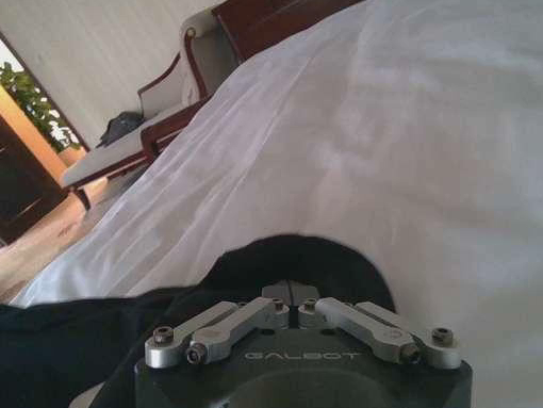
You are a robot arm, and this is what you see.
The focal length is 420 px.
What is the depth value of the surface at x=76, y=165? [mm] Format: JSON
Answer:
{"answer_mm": 3599}
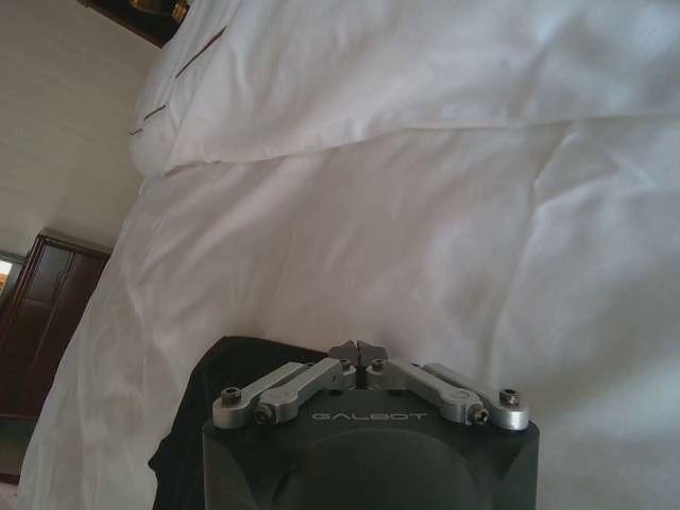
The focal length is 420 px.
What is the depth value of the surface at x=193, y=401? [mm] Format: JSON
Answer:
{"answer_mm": 391}
